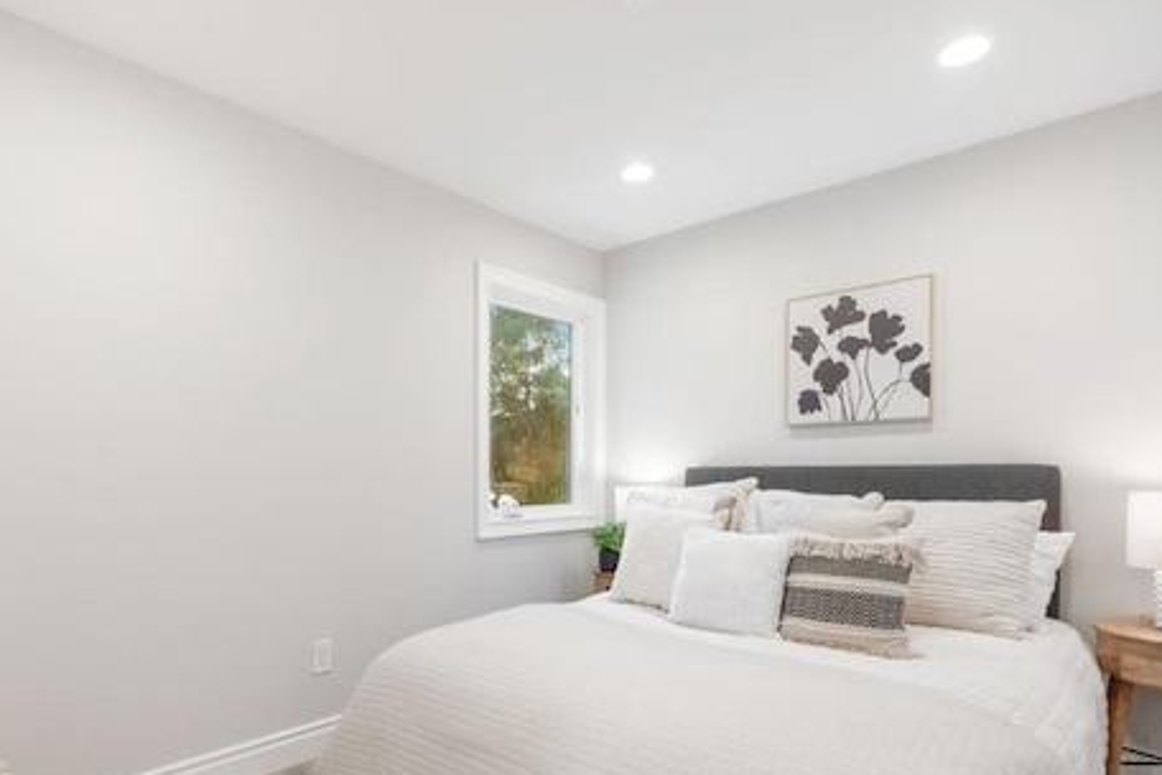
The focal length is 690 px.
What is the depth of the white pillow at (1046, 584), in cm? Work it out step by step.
Opposite edges: (1057, 530), (1029, 628)
Actual size ≈ 35.8 cm
Size in the image = sqrt((1057 - 1029)^2 + (628 - 530)^2) = 102 px
Depth = focal length * actual size / size in the image = 690 * 35.8 / 102 = 242.2 cm
